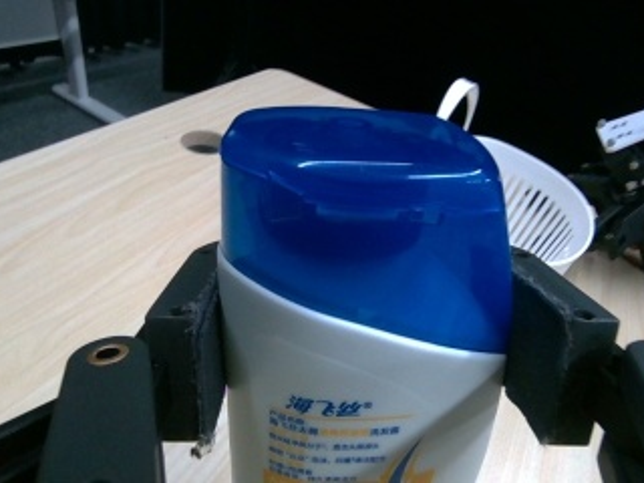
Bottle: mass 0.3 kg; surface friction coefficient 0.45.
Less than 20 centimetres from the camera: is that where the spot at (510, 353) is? yes
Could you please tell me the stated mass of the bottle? 0.3 kg
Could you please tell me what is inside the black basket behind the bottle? The basket behind the bottle is actually white, not black, and its contents can't be clearly seen.
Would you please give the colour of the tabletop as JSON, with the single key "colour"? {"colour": "light wood"}
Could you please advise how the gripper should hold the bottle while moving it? Keep the bottle upright and grip its sides firmly but gently, so that it doesn't slip or get squeezed.
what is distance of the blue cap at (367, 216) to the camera ~6.5 centimetres
